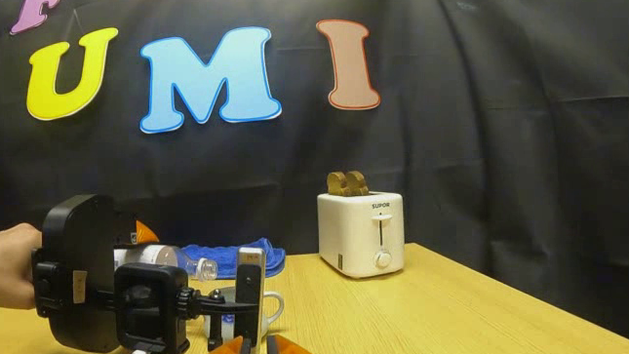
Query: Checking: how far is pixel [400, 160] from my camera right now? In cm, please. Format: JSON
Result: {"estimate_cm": 82.2}
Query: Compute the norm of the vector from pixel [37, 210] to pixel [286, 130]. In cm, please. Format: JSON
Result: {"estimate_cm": 71.7}
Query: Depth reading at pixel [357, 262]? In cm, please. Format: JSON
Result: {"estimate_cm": 53.2}
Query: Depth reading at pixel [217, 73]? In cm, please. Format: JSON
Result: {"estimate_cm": 73.1}
